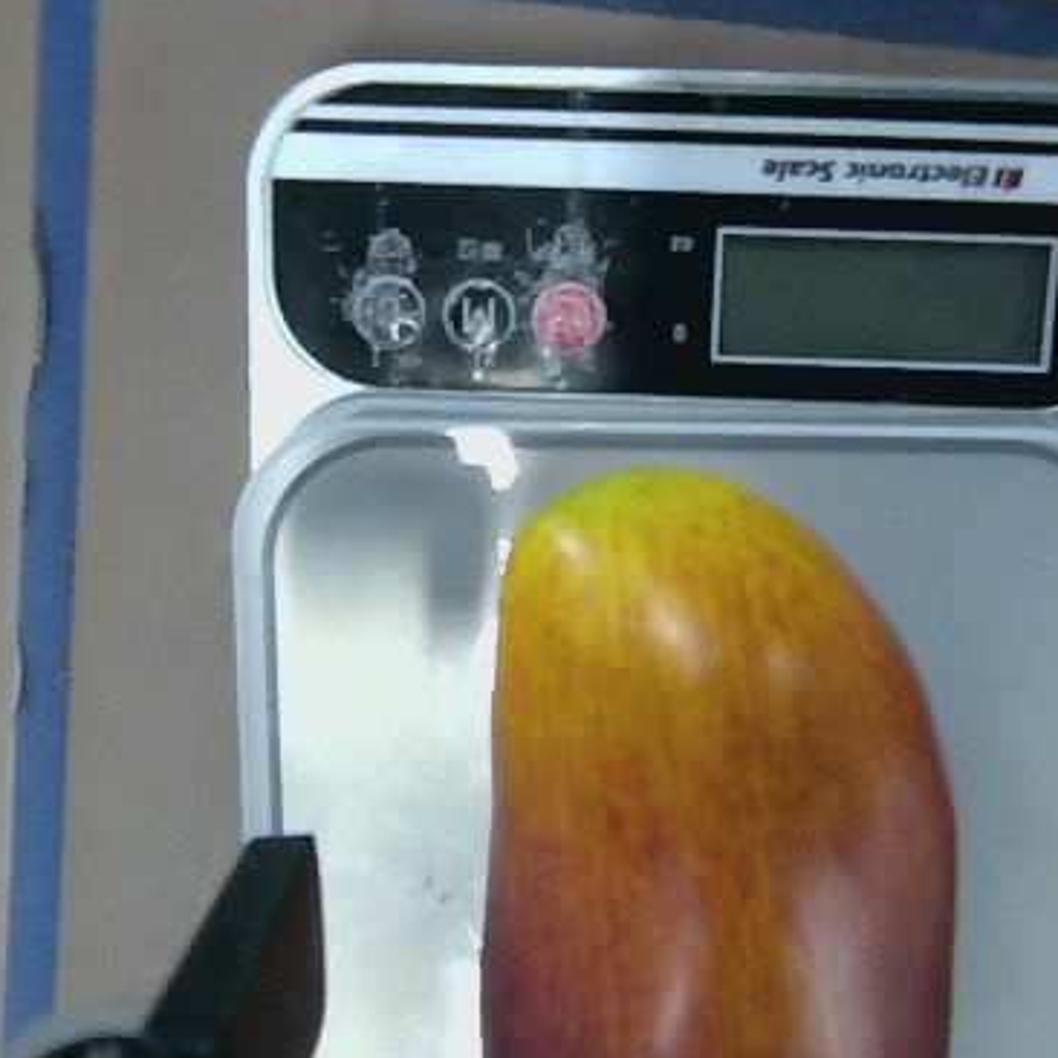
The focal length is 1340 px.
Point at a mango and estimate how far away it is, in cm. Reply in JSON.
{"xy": [712, 813], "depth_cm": 16.1}
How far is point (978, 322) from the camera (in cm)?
22.3
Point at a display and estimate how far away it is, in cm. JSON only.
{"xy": [883, 296], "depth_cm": 22.3}
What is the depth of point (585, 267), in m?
0.223
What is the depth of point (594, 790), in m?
0.167
